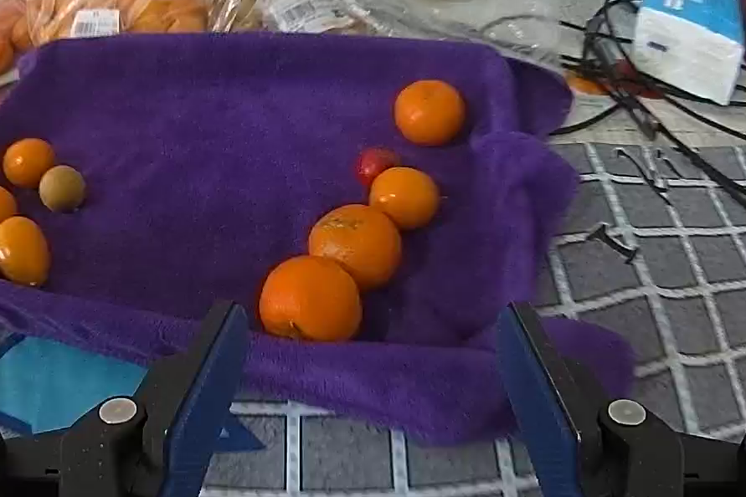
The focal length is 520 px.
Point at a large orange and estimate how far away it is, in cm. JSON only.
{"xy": [359, 238], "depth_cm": 21.8}
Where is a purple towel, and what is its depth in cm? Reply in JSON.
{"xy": [210, 151], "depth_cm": 29.5}
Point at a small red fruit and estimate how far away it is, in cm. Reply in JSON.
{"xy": [378, 158], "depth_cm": 26.4}
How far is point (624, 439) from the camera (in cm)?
6.6
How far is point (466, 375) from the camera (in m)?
0.174
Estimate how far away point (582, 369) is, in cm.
8.4
